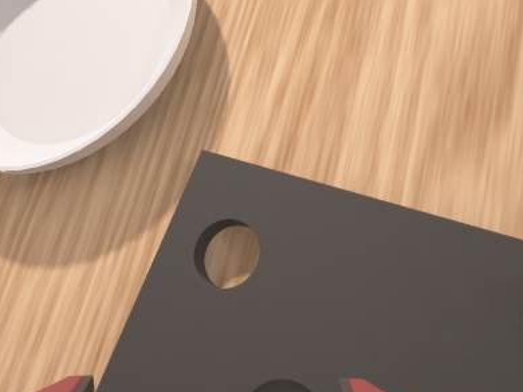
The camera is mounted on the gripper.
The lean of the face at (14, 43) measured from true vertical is 90°.
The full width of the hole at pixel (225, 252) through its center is 2.7 centimetres.
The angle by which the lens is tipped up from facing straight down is 25°.
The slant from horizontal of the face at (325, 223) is 0°.
